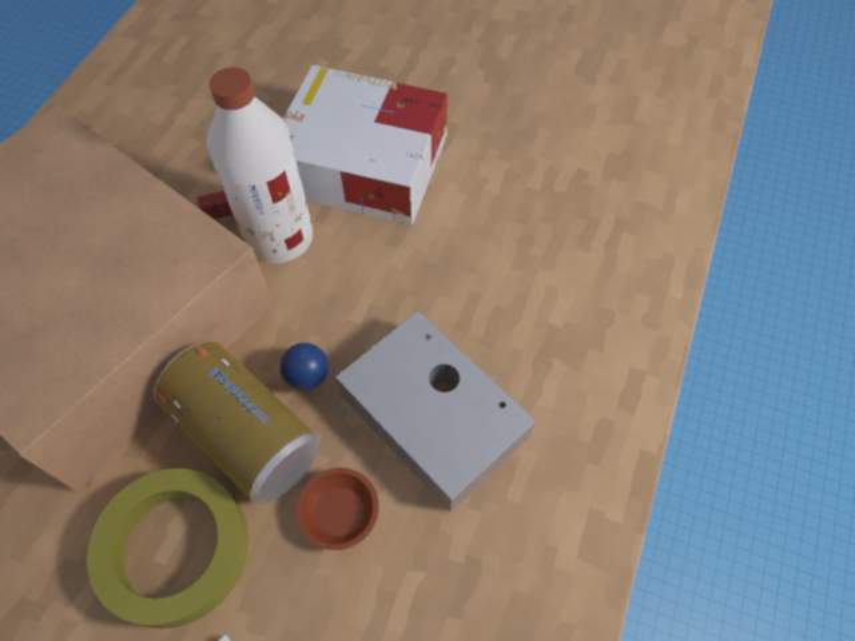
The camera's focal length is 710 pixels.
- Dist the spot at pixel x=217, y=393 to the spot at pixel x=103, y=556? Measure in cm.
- 13.9 cm
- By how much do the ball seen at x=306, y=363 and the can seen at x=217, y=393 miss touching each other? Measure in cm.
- 1.7 cm
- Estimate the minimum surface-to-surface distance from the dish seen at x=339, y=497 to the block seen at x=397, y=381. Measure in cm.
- 3.1 cm
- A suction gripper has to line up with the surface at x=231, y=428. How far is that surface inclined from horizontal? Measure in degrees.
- 16°
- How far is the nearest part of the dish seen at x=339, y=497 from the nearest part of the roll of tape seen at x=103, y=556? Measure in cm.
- 3.9 cm
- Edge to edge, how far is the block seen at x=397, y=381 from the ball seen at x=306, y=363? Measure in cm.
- 1.3 cm
